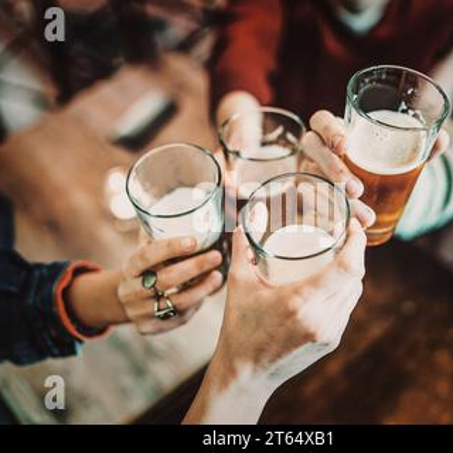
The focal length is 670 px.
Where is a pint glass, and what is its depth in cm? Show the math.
Pixel: (391, 138)
Opposite edges: (378, 244), (398, 67)
Size in the image = √((398 − 378)² + (244 − 67)²) = 178 px
Physical size ≈ 13.5 cm
Depth = focal length × physical size ÷ size in the image = 670 × 13.5 ÷ 178 = 50.8 cm
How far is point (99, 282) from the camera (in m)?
0.597
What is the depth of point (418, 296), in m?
0.729
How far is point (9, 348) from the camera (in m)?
0.607
